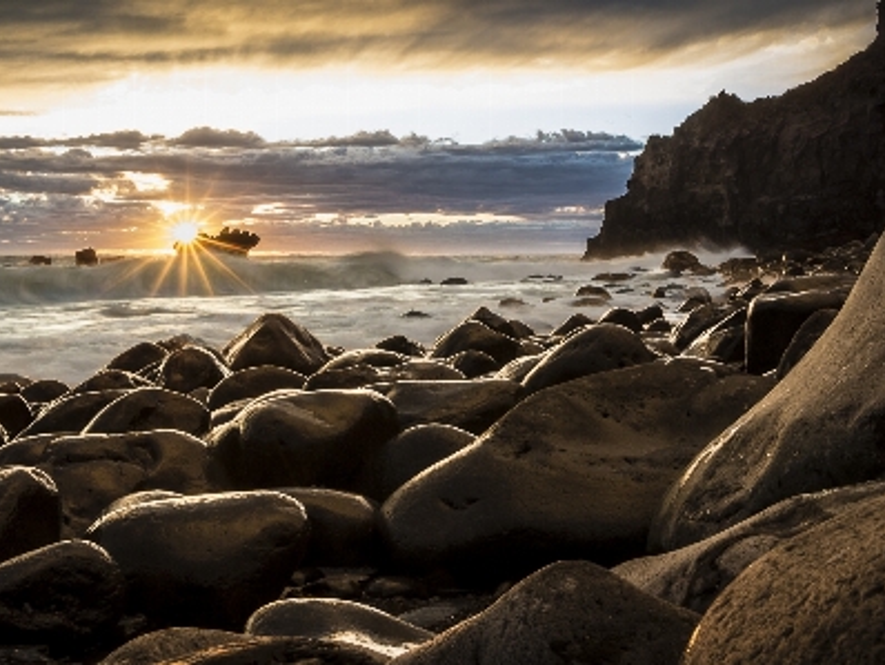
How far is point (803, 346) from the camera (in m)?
3.717
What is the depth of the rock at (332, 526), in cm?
336.5
